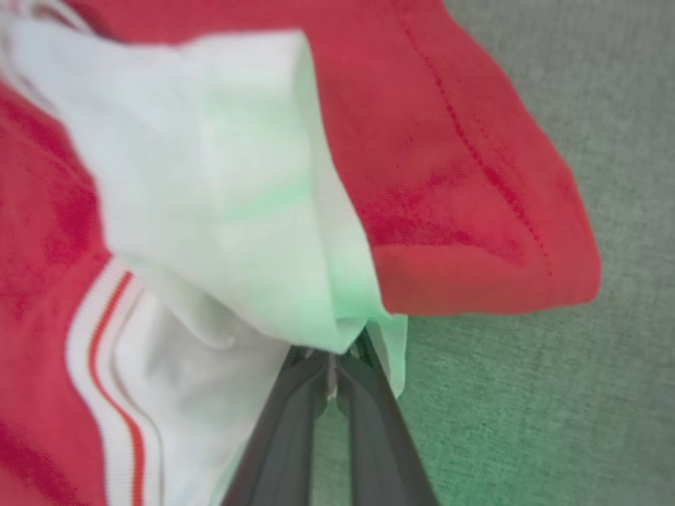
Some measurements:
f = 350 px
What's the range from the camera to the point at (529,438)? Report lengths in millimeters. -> The camera is 94 millimeters from the point at (529,438).
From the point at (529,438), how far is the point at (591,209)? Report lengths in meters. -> Somewhere around 0.067 meters.
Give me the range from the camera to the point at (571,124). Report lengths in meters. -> About 0.105 meters.
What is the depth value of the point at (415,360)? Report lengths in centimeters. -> Roughly 10.1 centimeters from the viewpoint.
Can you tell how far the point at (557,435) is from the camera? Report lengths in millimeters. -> Around 93 millimeters.
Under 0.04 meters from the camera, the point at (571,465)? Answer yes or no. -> no
